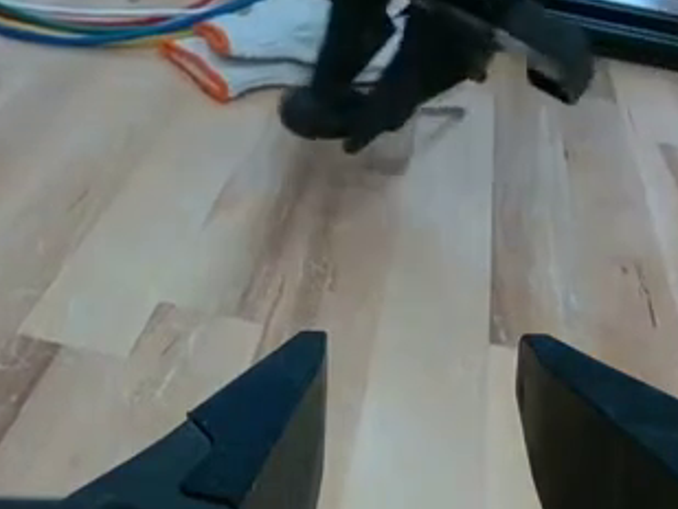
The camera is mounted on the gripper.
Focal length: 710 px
Question: Estimate the camera's range to the spot at pixel (181, 1).
Answer: 0.519 m, roughly.

Question: camera to the spot at pixel (297, 433) distance pls
Answer: The depth is 0.083 m.

Question: I want to know how far the spot at pixel (420, 437) is from the camera.
Answer: 0.255 m, roughly.

Question: So how far away from us is the spot at pixel (266, 299) in this picture?
Answer: 0.298 m.

Question: Assess if the spot at pixel (464, 213) is at a larger distance from the camera than the spot at pixel (615, 51). Return a boolean.
Answer: false

Question: Check: the spot at pixel (86, 286) nearer than 0.5 m to camera? Return a boolean.
Answer: true

